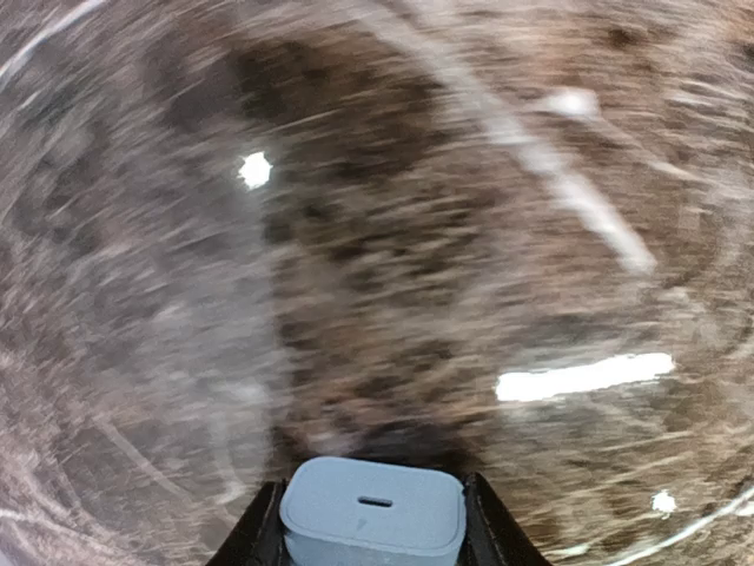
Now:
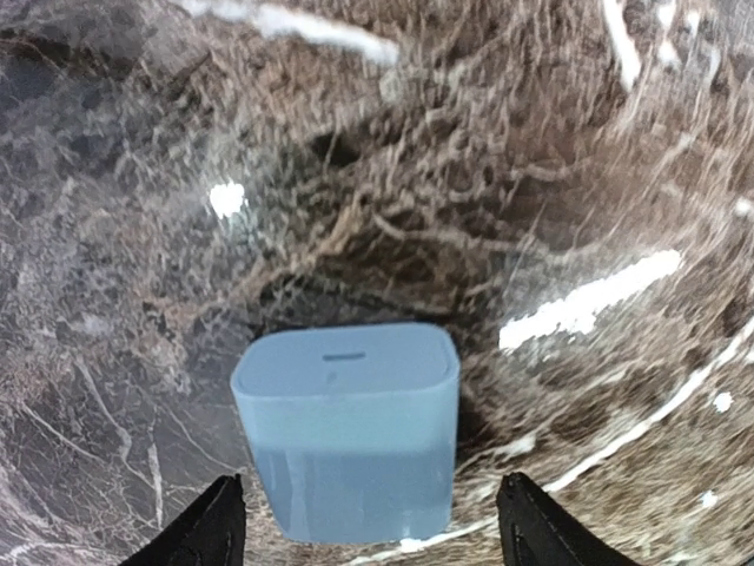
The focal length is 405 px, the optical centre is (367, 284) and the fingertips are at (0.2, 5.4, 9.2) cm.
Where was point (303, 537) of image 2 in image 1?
out of view
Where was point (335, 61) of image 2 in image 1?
[615, 261]
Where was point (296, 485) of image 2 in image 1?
out of view
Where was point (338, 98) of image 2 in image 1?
[602, 290]
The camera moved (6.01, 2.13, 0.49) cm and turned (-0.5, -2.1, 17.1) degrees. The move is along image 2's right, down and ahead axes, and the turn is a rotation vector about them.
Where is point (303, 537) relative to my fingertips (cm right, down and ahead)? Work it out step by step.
Same point in image 1: out of view, so can't triangulate
Depth ~ 8.4 cm
Right of the camera ~ -1.6 cm
Down from the camera ~ 6.1 cm
Offset = (right, down, depth) - fingertips = (-1.6, 6.1, 8.4) - (0.2, 5.4, 9.2) = (-1.8, 0.7, -0.8) cm
If I closed now, would that point be between the fingertips? yes
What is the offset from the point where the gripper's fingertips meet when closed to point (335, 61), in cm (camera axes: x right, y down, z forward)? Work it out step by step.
Same point in image 1: (615, 261)
Lens distortion: too large to triangulate
Depth ~ 7.2 cm
Right of the camera ~ -0.6 cm
Down from the camera ~ -4.4 cm
Offset = (right, down, depth) - fingertips = (-0.6, -4.4, 7.2) - (0.2, 5.4, 9.2) = (-0.8, -9.8, -2.0) cm
If I closed now, would that point be between the fingertips? no
